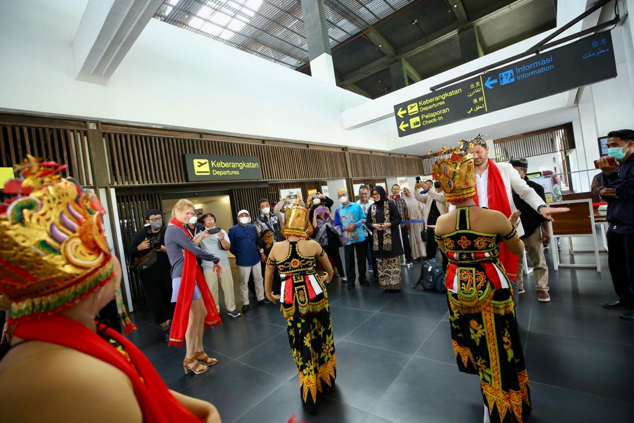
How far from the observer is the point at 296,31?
30.4 feet

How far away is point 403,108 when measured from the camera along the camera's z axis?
19.3 feet

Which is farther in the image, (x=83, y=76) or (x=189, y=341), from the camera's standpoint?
(x=83, y=76)

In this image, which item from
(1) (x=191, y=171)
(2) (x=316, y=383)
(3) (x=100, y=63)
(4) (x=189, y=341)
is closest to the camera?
(2) (x=316, y=383)

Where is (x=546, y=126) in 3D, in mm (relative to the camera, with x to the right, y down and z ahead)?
(8301, -3070, 10016)

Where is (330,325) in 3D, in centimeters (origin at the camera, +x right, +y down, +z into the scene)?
(11, 91, 221)

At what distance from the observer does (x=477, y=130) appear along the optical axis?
30.4 ft

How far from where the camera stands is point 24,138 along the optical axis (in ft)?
12.2

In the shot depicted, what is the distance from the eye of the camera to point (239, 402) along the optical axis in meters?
2.18

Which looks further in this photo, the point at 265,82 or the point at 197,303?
the point at 265,82

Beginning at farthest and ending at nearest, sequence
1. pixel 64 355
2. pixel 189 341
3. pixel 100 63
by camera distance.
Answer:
pixel 100 63 → pixel 189 341 → pixel 64 355

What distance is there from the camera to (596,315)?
107 inches

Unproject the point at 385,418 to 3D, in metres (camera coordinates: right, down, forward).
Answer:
(0.45, 1.37, 1.83)

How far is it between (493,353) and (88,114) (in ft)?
18.2

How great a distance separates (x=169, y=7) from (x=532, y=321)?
9648 mm

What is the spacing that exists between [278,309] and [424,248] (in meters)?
3.81

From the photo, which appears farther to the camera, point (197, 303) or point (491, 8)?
point (491, 8)

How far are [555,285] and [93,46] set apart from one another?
264 inches

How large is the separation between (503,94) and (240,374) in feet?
17.9

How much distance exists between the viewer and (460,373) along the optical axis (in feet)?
7.07

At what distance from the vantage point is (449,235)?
1.67 meters

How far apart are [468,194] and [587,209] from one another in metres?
4.01

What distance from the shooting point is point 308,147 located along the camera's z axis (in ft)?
26.0
